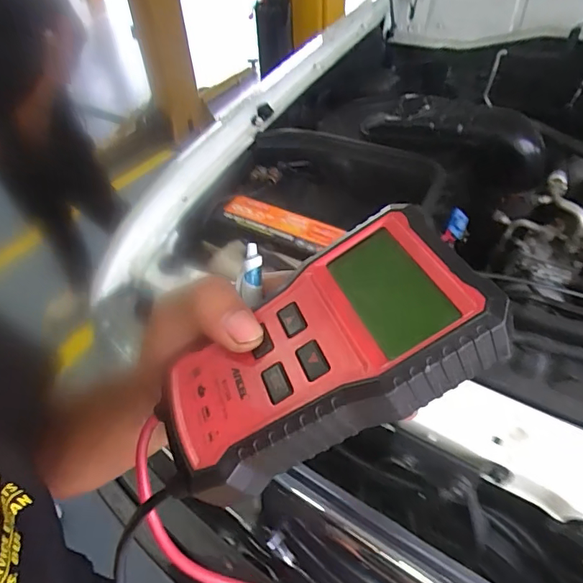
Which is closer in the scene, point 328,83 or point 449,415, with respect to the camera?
point 449,415

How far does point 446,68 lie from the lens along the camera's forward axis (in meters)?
1.191

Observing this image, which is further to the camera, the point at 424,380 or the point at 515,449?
the point at 515,449

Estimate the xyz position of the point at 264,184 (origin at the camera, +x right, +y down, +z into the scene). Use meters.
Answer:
(-0.046, -0.181, 0.775)

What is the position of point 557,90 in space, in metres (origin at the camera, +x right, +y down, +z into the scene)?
(0.648, -0.488, 1.115)

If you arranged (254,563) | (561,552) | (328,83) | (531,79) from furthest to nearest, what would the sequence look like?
(531,79), (328,83), (254,563), (561,552)

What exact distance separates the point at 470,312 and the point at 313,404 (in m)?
0.069

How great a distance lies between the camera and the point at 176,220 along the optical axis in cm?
74.2

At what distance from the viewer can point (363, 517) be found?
1.549ft

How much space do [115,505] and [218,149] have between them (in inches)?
25.87

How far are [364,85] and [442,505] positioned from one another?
90.8cm

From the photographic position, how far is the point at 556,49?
42.26 inches

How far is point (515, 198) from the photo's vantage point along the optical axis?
2.582ft

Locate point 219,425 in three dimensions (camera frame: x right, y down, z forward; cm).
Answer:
(-3.0, 5.6, 19.1)

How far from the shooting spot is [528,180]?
2.727 feet

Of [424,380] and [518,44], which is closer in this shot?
[424,380]

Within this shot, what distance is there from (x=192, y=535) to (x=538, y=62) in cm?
124.7

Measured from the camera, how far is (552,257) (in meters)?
0.713

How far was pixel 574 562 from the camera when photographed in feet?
1.717

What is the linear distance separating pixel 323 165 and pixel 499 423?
0.482 m

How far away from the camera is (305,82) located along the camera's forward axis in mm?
922

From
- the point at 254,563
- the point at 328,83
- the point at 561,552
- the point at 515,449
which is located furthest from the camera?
the point at 328,83

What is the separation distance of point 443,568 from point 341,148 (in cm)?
58.8
